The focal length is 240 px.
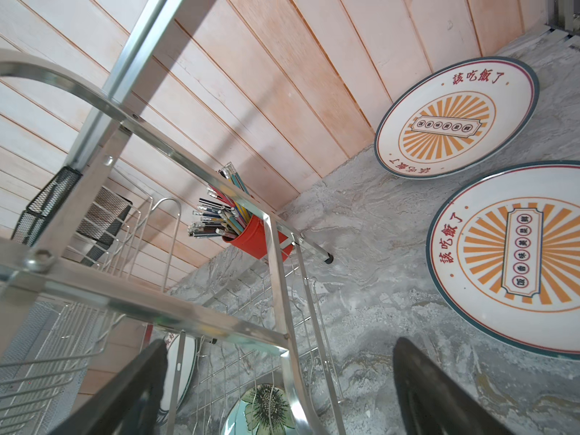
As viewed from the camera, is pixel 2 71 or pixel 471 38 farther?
pixel 471 38

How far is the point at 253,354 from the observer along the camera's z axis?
432 millimetres

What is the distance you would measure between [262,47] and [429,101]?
289 millimetres

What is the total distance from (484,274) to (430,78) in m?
0.315

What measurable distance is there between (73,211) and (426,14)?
48.8cm

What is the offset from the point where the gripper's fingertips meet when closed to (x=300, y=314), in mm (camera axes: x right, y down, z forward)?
(21, 101, 309)

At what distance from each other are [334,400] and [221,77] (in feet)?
1.576

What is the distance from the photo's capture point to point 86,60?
37.1cm

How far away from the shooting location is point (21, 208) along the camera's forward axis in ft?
1.849

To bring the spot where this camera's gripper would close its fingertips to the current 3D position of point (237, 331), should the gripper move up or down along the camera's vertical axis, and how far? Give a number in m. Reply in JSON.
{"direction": "down", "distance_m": 0.027}

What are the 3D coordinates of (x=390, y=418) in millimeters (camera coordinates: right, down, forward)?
(106, 201, 266)

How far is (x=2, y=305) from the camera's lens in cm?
10.1

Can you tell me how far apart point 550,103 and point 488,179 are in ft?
0.359

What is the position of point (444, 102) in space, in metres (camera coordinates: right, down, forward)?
(0.245, -0.172, 0.397)

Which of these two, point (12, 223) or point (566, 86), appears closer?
point (566, 86)

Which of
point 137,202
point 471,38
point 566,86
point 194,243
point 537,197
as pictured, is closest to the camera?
point 537,197

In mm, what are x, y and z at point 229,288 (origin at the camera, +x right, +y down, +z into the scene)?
(-146, 156, 571)

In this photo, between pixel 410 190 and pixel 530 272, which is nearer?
pixel 530 272

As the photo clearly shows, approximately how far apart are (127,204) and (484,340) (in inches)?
24.19

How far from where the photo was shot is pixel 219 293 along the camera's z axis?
0.587m

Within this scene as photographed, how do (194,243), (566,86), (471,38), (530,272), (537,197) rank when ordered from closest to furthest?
1. (530,272)
2. (537,197)
3. (566,86)
4. (471,38)
5. (194,243)

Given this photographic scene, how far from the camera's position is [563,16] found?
35.3 centimetres

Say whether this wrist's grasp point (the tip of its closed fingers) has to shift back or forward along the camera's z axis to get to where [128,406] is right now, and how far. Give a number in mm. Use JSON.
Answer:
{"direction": "back", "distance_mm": 33}

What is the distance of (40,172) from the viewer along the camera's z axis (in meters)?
0.501

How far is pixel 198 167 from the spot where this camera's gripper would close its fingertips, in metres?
0.213

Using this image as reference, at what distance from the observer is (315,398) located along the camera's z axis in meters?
0.327

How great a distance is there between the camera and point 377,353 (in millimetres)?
303
